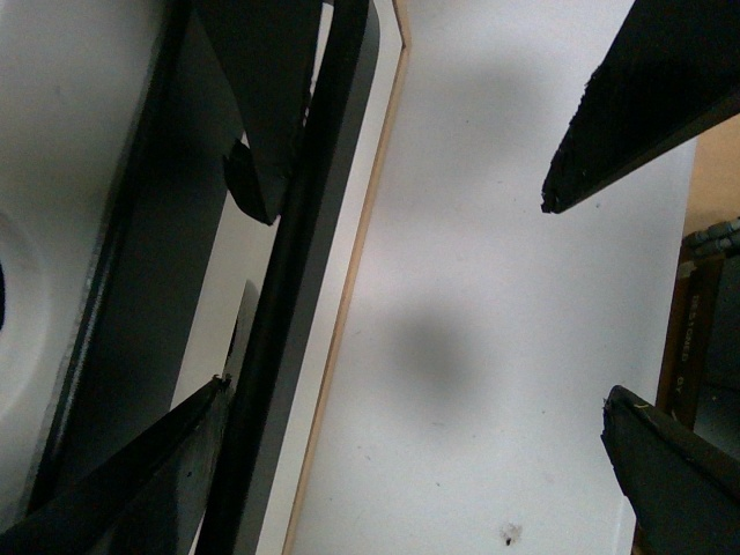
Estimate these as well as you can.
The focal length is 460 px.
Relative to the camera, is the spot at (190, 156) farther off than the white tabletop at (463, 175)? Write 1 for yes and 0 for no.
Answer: 0
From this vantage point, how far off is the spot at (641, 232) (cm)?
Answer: 22
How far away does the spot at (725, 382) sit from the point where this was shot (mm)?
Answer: 721
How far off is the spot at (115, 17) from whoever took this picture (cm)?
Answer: 8
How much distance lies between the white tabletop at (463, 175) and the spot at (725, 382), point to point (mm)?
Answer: 730
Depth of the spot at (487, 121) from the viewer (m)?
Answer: 0.25
